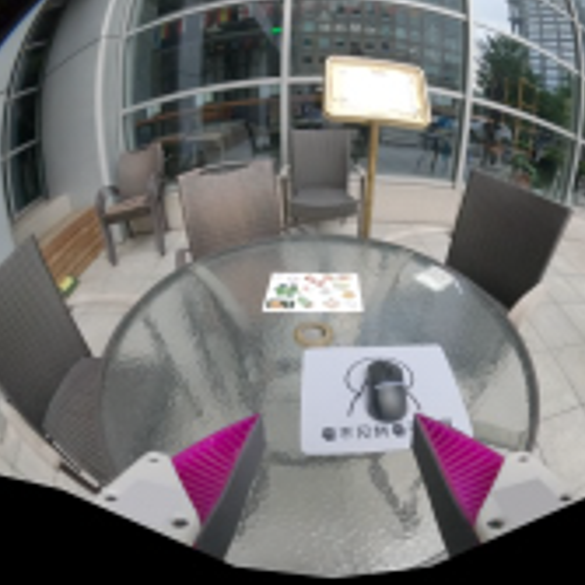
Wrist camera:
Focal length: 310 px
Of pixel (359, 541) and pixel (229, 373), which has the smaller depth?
pixel (359, 541)
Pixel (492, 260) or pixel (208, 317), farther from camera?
pixel (492, 260)
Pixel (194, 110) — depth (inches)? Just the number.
104.9
